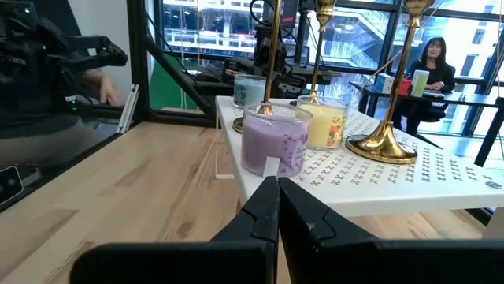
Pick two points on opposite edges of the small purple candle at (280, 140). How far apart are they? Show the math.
True span ~ 4.6 cm
Opposite edges: (242, 137), (306, 143)
Span in pixels = sqrt((306 - 242)**2 + (143 - 137)**2) = 64 px
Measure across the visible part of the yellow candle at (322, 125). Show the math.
True span ~ 3.9 cm
Opposite edges: (322, 106), (322, 148)
Span in pixels = 148 - 106 = 42 px
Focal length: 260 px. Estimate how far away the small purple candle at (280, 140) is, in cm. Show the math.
Distance from the camera = focal length * true span / span in pixels = 260 * 4.6 / 64 = 18.7 cm
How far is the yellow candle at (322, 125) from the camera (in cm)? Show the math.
Distance from the camera = focal length * true span / span in pixels = 260 * 3.9 / 42 = 24.1 cm
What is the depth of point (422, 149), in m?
0.273
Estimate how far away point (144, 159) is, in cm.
52.8
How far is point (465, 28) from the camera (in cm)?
345.7
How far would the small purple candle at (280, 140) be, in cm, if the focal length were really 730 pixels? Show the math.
Distance from the camera = focal length * true span / span in pixels = 730 * 4.6 / 64 = 52.5 cm
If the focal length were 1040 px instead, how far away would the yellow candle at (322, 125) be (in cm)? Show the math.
Distance from the camera = focal length * true span / span in pixels = 1040 * 3.9 / 42 = 96.6 cm
